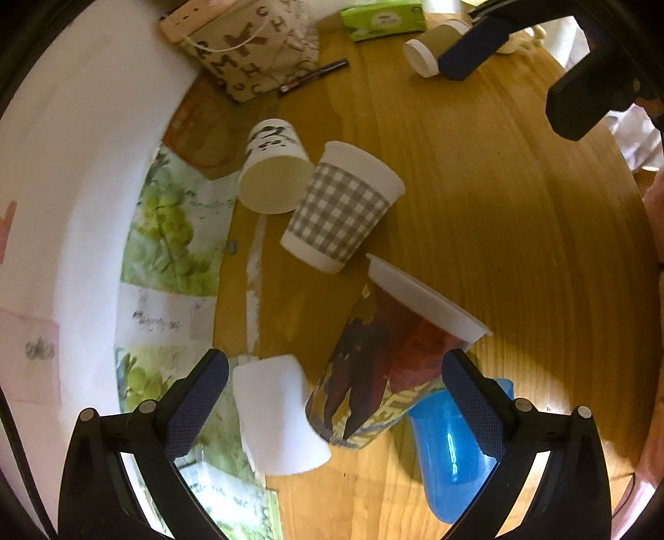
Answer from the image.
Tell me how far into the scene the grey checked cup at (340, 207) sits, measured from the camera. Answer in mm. 162
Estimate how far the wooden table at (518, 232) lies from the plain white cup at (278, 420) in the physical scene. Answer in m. 0.235
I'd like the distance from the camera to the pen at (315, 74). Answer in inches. 10.9
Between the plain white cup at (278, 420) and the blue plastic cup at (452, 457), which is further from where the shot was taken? plain white cup
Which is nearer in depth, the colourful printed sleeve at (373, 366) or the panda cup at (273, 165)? colourful printed sleeve
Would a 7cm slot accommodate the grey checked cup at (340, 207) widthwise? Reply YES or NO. YES
